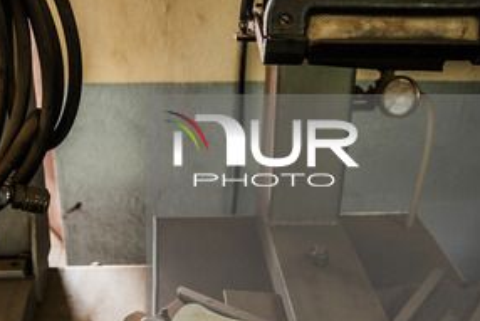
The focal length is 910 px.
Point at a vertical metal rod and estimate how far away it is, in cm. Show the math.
Pixel: (423, 162)
Edges: (410, 229), (432, 99)
Span in the image = √((432 − 410)² + (229 − 99)²) = 132 px
True span ≈ 15.3 cm
Depth = focal length × true span ÷ span in the image = 910 × 15.3 ÷ 132 = 105.5 cm
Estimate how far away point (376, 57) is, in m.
0.764
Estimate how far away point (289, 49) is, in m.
0.761
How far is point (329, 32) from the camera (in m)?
0.748
